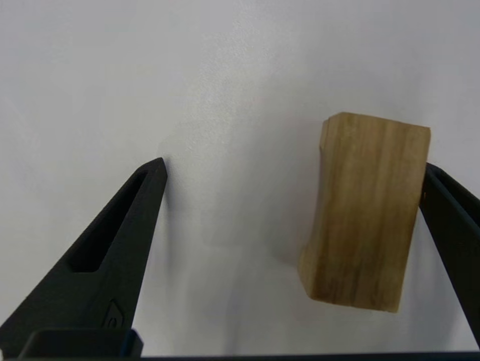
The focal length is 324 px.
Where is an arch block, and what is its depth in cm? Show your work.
Pixel: (367, 210)
Edge pixels: (346, 306), (379, 118)
Span in the image = √((379 - 346)² + (306 - 118)²) = 191 px
True span ≈ 5.8 cm
Depth = focal length · true span / span in the image = 324 · 5.8 / 191 = 9.8 cm
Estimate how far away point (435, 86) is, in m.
0.119
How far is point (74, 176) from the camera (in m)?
0.114
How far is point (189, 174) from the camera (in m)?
0.116
